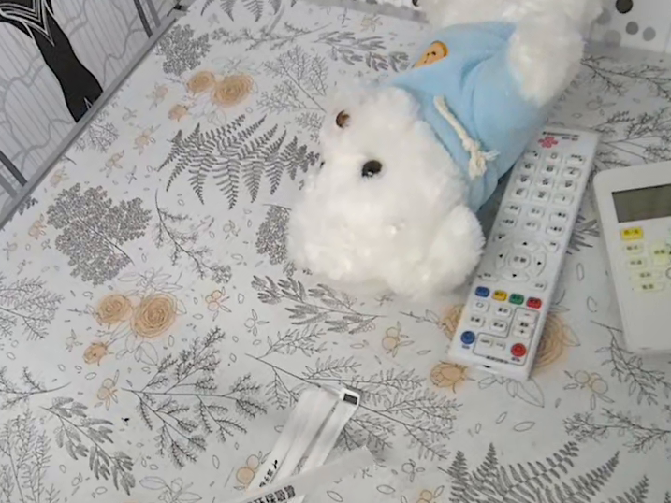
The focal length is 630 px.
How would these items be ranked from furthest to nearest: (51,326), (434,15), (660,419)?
1. (434,15)
2. (51,326)
3. (660,419)

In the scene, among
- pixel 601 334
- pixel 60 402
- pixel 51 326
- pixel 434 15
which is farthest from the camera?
pixel 434 15

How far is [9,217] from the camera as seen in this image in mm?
594

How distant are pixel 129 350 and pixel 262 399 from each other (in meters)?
0.12

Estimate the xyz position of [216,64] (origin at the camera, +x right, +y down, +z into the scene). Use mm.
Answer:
(-124, -170, 658)

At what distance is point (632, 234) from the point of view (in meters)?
0.43

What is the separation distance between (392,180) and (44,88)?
0.47 m

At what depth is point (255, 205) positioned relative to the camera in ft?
1.77

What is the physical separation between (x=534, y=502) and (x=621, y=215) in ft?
0.61

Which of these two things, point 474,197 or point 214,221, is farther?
point 214,221

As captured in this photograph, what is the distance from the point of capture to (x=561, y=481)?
368 mm

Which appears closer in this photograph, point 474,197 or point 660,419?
point 660,419

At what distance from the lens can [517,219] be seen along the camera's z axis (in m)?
0.46

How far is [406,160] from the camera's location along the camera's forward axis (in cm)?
40.6

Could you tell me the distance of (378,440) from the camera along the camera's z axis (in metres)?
0.40

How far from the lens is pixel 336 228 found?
407mm

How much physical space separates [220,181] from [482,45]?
240 mm

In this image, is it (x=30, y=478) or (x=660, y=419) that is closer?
(x=660, y=419)

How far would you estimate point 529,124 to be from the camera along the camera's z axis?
409 mm

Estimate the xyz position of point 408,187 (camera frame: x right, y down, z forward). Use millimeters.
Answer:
(40, -33, 401)

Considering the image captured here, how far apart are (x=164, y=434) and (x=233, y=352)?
2.98 inches

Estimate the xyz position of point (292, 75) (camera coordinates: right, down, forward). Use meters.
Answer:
(-0.046, -0.148, 0.623)

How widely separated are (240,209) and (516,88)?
0.790ft
